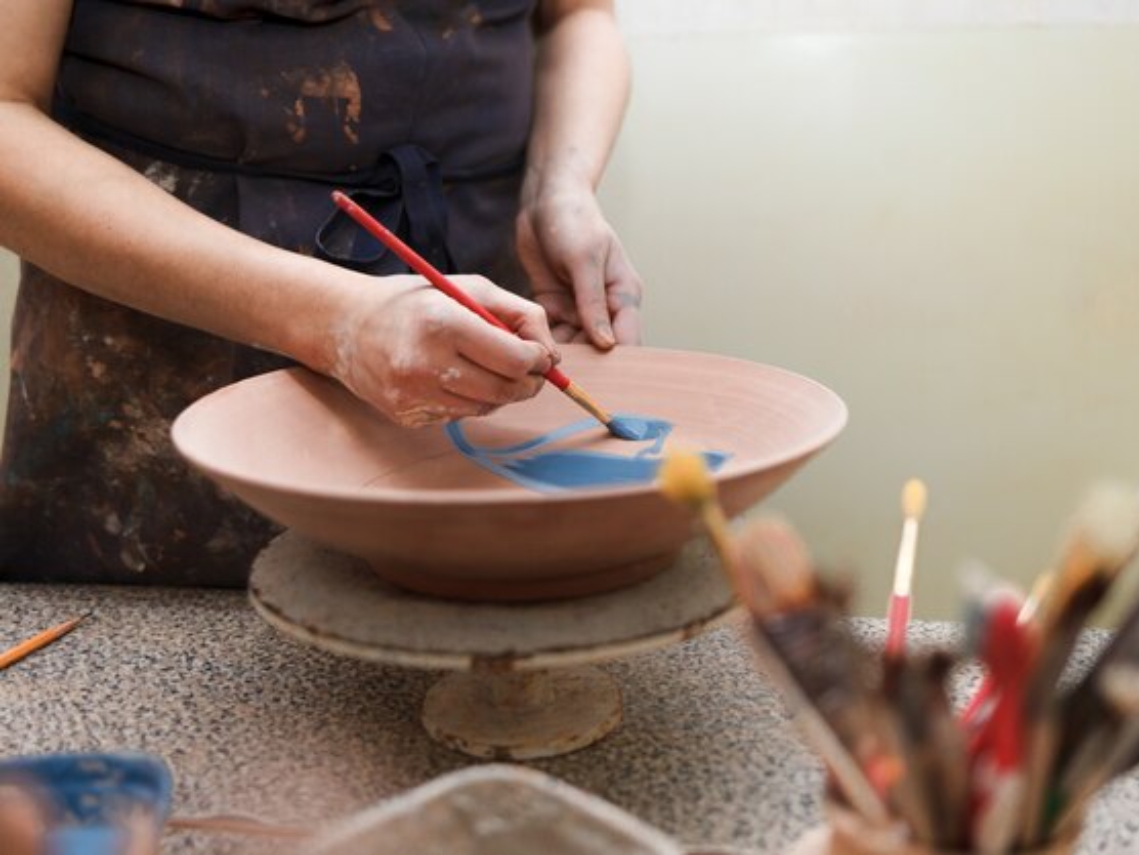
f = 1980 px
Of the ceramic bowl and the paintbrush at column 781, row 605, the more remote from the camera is the ceramic bowl.
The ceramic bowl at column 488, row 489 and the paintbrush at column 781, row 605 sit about 38.0 cm from each other.
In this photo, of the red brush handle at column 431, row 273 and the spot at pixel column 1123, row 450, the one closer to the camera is the red brush handle at column 431, row 273.
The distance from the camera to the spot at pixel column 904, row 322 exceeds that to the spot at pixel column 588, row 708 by 52.7 cm.
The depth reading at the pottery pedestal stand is 92.5 cm.
